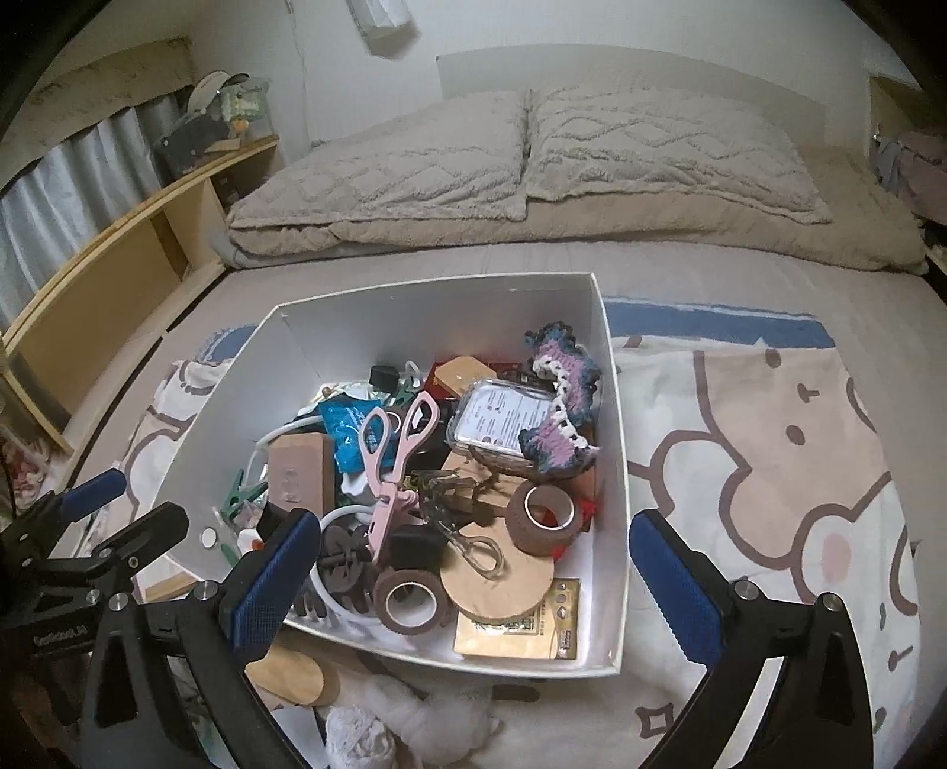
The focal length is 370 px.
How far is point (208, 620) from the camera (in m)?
0.051
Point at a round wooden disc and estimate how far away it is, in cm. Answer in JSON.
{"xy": [524, 583], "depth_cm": 18.7}
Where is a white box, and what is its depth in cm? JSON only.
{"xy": [317, 340], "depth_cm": 35.0}
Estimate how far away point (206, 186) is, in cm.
61.9
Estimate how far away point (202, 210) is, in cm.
67.2
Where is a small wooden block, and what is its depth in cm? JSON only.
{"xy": [465, 370], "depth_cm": 32.5}
